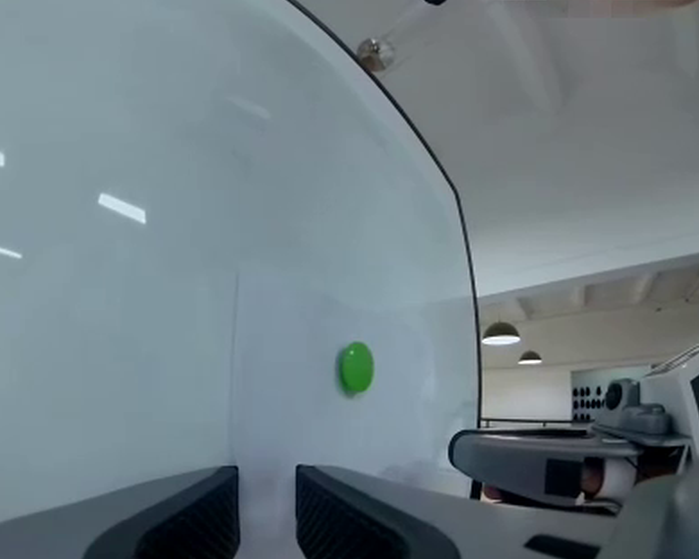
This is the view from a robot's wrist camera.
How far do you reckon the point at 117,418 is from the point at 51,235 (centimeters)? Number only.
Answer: 6.6
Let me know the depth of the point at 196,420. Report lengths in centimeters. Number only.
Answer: 8.0
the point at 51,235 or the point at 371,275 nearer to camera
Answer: point at 51,235
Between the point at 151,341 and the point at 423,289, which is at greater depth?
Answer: point at 423,289
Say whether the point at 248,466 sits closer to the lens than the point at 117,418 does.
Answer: No.
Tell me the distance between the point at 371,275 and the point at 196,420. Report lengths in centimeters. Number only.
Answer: 15.5
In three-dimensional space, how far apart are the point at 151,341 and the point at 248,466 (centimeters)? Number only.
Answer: 6.7
